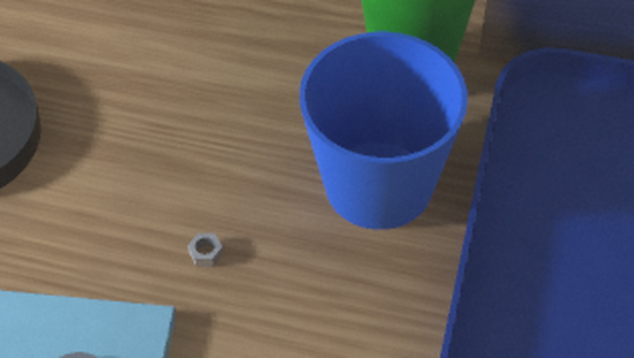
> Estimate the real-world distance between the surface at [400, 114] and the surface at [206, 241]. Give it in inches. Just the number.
5
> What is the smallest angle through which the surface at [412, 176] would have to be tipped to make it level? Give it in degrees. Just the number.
81
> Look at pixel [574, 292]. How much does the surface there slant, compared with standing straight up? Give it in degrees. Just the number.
90
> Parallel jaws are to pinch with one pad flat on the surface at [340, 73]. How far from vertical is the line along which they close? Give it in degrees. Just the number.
80
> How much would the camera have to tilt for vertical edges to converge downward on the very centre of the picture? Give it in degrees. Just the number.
36
